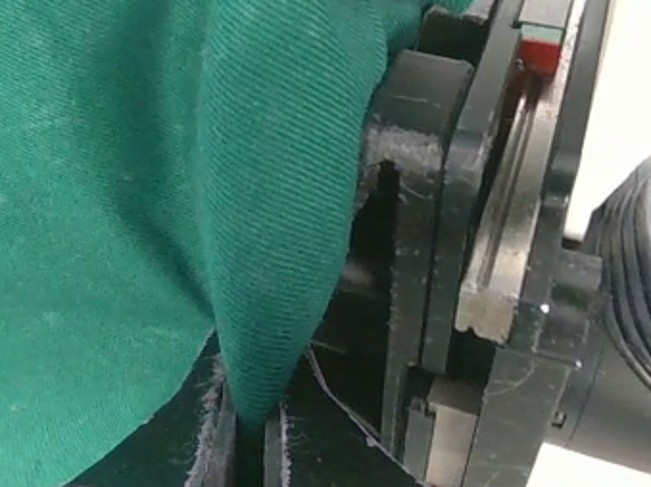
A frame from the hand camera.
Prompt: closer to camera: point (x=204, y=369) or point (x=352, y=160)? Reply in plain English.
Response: The nearer one is point (x=352, y=160).

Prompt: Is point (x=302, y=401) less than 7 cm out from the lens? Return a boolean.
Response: False

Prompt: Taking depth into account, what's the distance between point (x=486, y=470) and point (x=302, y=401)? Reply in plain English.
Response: ~3.8 cm

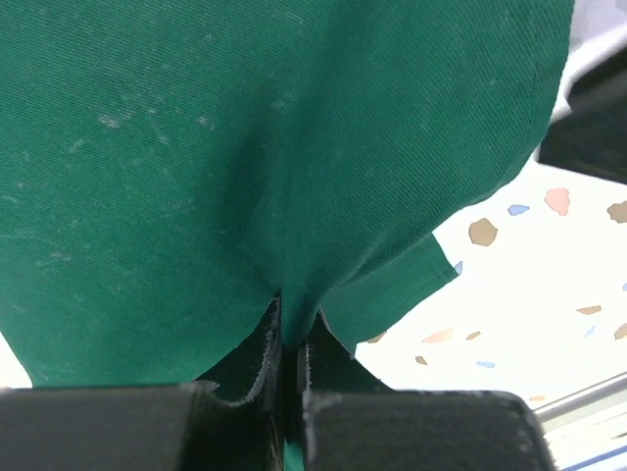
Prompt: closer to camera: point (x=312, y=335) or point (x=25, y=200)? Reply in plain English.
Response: The nearer one is point (x=312, y=335).

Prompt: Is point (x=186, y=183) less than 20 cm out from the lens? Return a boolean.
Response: True

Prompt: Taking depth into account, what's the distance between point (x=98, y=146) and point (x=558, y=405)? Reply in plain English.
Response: ~34.3 cm

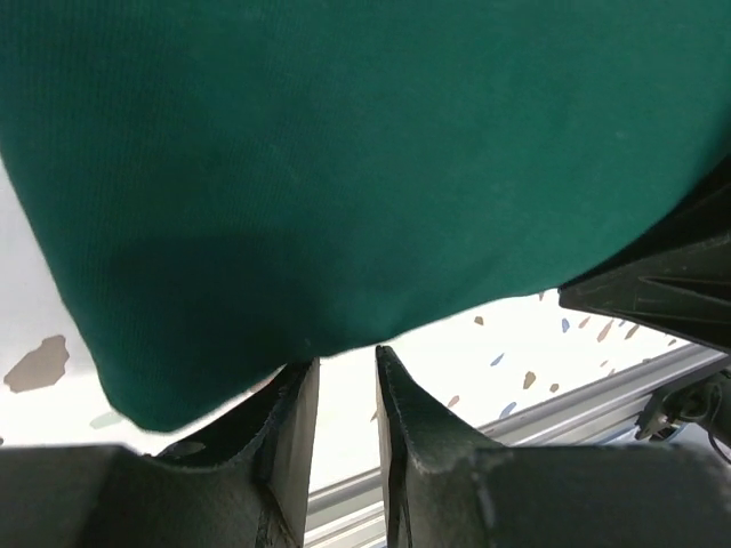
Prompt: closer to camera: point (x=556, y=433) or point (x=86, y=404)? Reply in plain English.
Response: The nearer one is point (x=86, y=404).

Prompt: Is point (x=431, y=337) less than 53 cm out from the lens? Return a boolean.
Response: True

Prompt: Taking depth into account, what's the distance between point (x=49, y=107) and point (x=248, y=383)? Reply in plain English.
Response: ~8.8 cm

